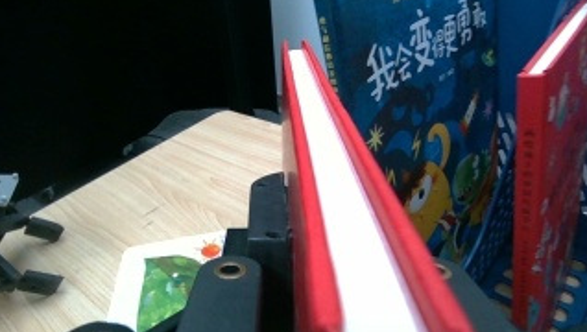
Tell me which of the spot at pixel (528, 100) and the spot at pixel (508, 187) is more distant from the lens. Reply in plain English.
Between the spot at pixel (528, 100) and the spot at pixel (508, 187), the object deeper in the scene is the spot at pixel (508, 187).
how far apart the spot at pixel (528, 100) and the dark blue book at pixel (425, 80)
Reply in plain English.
distance from the spot at pixel (528, 100) to the dark blue book at pixel (425, 80) is roughly 0.101 m
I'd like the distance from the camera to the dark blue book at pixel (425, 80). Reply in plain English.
The range from the camera to the dark blue book at pixel (425, 80) is 0.295 m.
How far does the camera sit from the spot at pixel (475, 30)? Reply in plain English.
From the lens, the spot at pixel (475, 30) is about 0.338 m away.
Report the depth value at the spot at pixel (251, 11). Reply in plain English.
Looking through the camera, the spot at pixel (251, 11) is about 1.610 m away.
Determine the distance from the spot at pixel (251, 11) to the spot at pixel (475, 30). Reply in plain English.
Straight-line distance, the spot at pixel (251, 11) to the spot at pixel (475, 30): 1.404 m.
